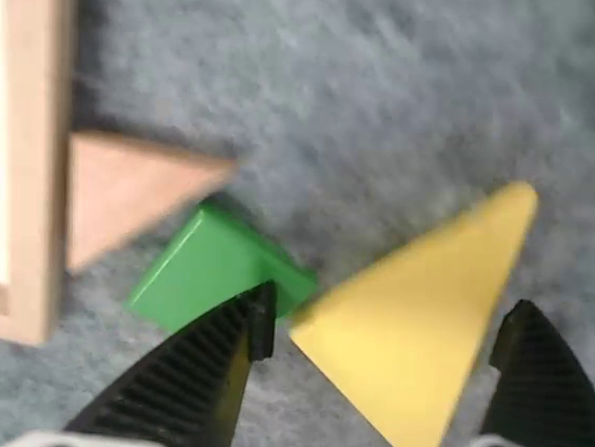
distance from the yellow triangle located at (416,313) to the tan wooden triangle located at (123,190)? Roughly 7.5 cm.
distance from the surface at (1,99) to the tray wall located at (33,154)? Roughly 1.4 cm.
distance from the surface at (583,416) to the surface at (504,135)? Roughly 5.6 cm.
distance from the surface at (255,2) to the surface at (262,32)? Roughly 0.5 cm.
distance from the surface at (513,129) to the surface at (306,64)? Roughly 4.6 cm.
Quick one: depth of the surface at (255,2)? Roughly 9.1 cm.
